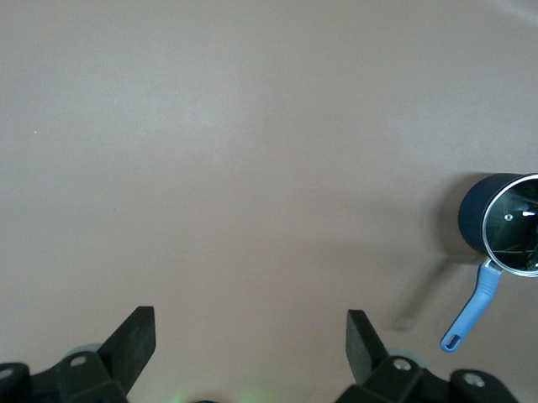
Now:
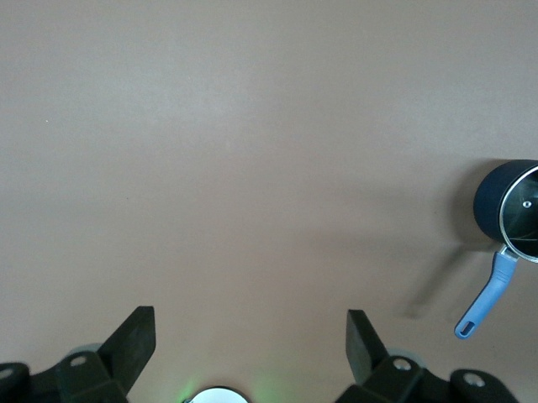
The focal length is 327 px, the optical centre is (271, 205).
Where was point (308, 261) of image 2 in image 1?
[295, 273]
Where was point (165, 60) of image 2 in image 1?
[153, 74]
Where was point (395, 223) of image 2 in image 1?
[381, 236]
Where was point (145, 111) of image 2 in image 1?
[133, 123]
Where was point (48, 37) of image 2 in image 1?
[38, 50]
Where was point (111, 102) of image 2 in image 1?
[99, 114]
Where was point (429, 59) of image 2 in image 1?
[412, 74]
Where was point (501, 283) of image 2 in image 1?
[485, 296]
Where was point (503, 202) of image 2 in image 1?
[486, 215]
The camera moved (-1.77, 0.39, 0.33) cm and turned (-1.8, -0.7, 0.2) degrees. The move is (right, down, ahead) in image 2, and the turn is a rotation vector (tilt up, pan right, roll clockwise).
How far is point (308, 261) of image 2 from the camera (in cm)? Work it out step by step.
In image 1: (295, 273)
Lens distortion: small
Corrected for the turn = (295, 273) rotated by (1.8, 0.7, -0.2) degrees = (299, 262)
Disparity in x = 299 − 308 = -9 px, too small to triangulate
Estimated depth ≈ 64.4 cm
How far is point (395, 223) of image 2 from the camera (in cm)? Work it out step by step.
In image 1: (381, 236)
Lens distortion: small
Corrected for the turn = (381, 236) rotated by (1.8, 0.7, -0.2) degrees = (385, 225)
Disparity in x = 385 − 395 = -10 px
Pixels from centre = 385 − 271 = 114 px
Depth = (focal length × move right − pixels from centre × move ahead) ÷ disparity = (327 × (-1.77) − 114 × 0.33) ÷ (-10) = (-578.79 − 37.62) ÷ (-10) = -616.41 ÷ (-10) = 61.6 cm
